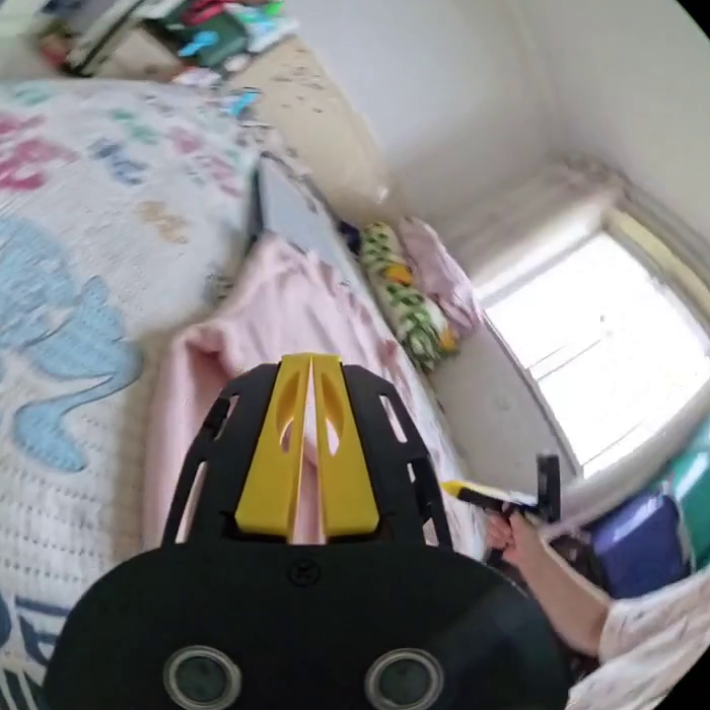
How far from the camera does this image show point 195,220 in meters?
0.361

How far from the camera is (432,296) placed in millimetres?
1924

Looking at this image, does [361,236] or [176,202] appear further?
[361,236]

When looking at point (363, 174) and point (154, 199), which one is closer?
point (154, 199)

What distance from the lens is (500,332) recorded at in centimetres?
253.1

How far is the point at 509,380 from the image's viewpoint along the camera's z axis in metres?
2.008

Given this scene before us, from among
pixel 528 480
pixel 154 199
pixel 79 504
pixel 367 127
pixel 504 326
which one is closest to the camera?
pixel 79 504

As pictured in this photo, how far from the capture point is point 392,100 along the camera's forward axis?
1.911 metres

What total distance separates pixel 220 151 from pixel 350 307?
62.8cm

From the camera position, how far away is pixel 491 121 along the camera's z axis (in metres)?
2.111

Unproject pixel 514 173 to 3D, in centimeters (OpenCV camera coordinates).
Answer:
(188.3, -199.4, 260.2)

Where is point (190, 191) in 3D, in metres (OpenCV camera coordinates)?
(-0.275, -0.286, 0.387)

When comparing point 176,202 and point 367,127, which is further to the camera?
point 367,127

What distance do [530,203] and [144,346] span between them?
3365 millimetres

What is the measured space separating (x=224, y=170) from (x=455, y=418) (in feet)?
6.907

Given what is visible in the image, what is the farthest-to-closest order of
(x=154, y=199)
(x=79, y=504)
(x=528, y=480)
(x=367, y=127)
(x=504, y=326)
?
(x=504, y=326) → (x=367, y=127) → (x=528, y=480) → (x=154, y=199) → (x=79, y=504)

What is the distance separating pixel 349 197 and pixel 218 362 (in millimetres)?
2618

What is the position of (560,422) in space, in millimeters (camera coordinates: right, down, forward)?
(1635, 523, 1926)

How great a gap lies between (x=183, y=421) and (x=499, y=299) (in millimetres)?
2985

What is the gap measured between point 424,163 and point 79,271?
3047mm

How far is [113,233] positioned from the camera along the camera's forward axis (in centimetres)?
20.6

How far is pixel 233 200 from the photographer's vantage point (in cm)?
55.5

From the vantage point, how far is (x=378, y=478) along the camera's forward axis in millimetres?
74
